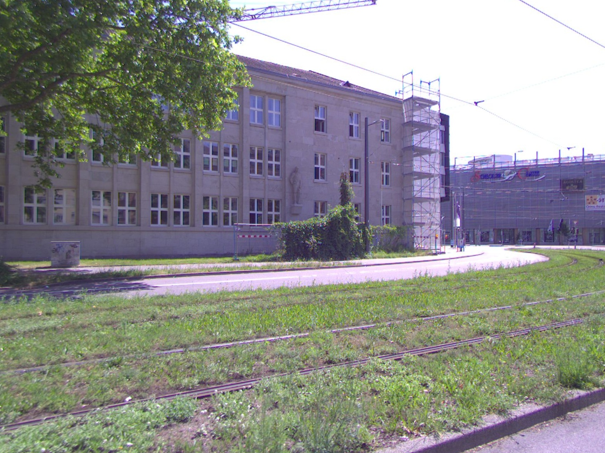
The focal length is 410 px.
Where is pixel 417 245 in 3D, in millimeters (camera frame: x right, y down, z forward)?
(8755, 1411, 31433)

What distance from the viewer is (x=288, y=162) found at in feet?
96.6

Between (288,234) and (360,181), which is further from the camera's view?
(360,181)

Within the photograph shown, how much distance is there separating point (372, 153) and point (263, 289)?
25763 mm

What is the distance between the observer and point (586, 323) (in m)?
6.19

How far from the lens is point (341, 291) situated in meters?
8.49

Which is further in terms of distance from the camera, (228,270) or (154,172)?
(154,172)

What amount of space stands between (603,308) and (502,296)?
2.06 metres

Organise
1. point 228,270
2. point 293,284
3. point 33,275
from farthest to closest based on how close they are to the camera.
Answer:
1. point 228,270
2. point 33,275
3. point 293,284

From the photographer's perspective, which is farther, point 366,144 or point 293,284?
point 366,144

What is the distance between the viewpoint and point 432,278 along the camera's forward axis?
12073mm

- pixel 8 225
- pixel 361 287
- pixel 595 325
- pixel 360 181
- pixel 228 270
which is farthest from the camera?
pixel 360 181

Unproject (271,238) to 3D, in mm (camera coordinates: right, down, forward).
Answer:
(-2208, 815, 28529)

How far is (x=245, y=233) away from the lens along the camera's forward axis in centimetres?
2751

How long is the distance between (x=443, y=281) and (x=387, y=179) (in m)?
24.8

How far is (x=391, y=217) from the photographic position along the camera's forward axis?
1355 inches

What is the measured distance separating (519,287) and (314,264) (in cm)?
976

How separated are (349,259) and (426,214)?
1590cm

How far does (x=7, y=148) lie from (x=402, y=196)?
2733cm

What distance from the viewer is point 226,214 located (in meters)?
29.7

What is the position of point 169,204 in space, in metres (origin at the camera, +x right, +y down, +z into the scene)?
(-8.30, -1.33, 25.15)

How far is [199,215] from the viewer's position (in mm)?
25896

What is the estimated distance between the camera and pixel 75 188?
73.5ft
